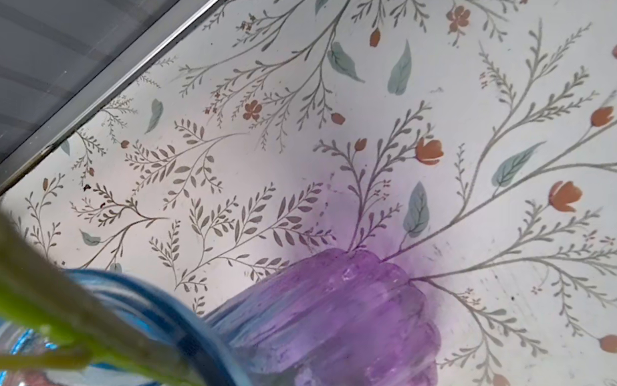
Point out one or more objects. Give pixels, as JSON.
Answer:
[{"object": "blue-and-purple vase", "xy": [344, 348]}]

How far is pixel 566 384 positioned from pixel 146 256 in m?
0.297

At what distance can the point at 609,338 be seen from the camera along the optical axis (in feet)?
0.804

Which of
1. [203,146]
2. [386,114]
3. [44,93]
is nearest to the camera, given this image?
[386,114]

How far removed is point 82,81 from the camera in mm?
413

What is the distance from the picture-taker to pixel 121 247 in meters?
0.368

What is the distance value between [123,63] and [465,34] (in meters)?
0.278

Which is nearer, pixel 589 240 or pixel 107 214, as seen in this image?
pixel 589 240

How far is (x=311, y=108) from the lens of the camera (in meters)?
0.317

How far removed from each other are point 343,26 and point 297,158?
0.087 metres

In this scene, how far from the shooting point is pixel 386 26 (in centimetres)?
30.3

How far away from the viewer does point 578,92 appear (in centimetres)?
26.2

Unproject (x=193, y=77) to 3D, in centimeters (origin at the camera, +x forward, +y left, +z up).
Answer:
(35.5, 9.3, 8.4)

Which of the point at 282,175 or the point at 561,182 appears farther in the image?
the point at 282,175

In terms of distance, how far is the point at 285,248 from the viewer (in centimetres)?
31.4

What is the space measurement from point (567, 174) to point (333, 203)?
0.132 m

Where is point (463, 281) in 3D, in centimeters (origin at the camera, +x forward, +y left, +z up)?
(27.2, -8.9, -5.0)

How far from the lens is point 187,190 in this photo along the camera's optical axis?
348 mm
